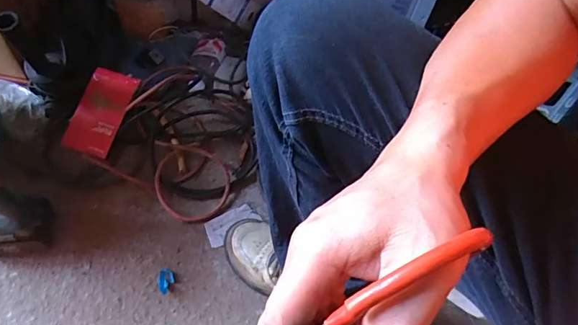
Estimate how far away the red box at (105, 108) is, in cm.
77.0
